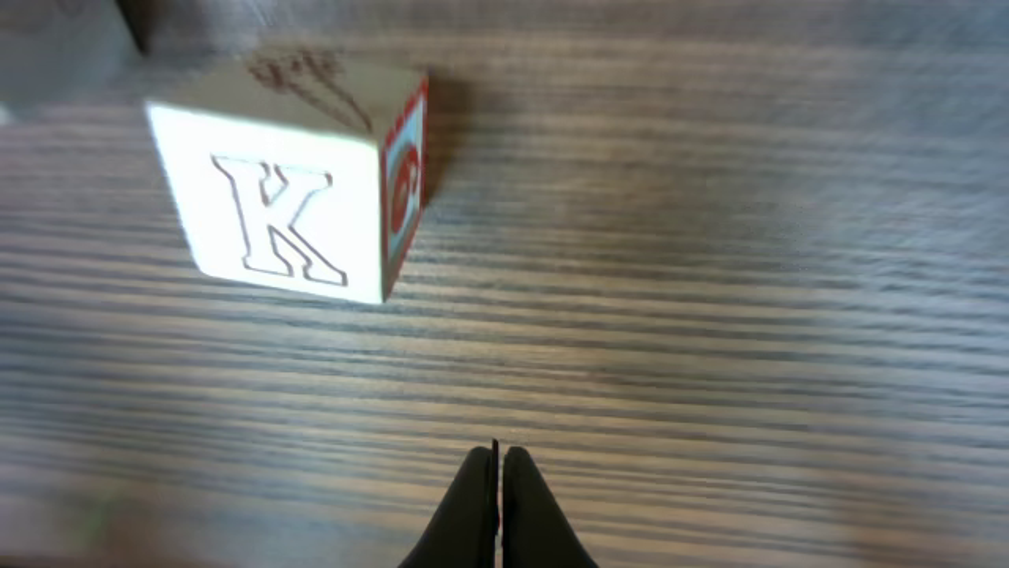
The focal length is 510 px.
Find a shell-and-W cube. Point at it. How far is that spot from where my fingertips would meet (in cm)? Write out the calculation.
Where the fingertips would meet: at (498, 470), depth ≈ 9.5 cm
Shell-and-W cube: at (289, 134), depth ≈ 6.4 cm
Ahead = object depth - fingertip depth = 6.4 - 9.5 = -3.1 cm
Right of the fingertips ≈ -2.6 cm
Down from the fingertips ≈ -5.3 cm
Straight-line distance = √(ahead² + right² + down²) = √((-3.1)² + (-2.6)² + (-5.3)²) = 6.7 cm
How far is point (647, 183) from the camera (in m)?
0.094
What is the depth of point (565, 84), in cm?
8.5
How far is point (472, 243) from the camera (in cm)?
10.7
